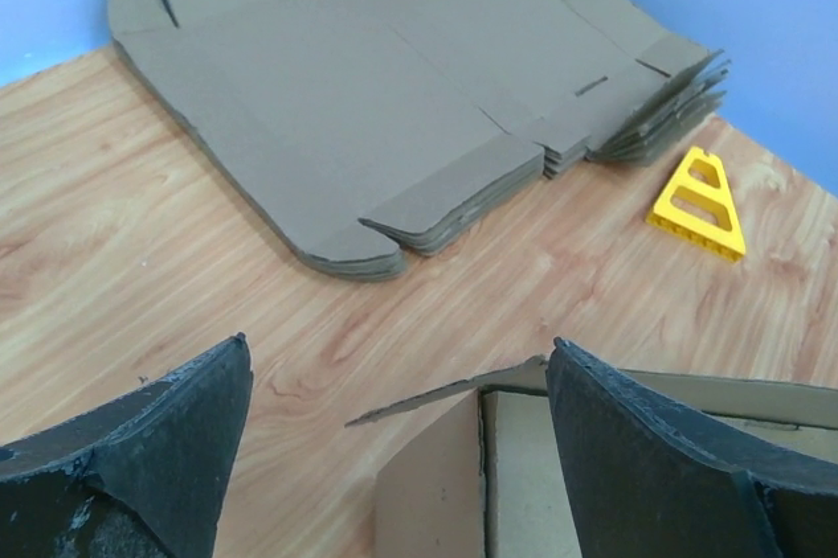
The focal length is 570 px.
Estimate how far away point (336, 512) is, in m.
0.345
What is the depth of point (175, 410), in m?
0.097
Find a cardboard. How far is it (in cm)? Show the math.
Location: (360, 83)
Edges: (179, 119), (699, 119)
Span in the image = 699 − 179 = 520 px
True span ≈ 48.6 cm
Depth = focal length × true span ÷ span in the image = 570 × 48.6 ÷ 520 = 53.3 cm
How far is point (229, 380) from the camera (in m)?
0.127
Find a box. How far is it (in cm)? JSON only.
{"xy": [474, 524], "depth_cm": 18.6}
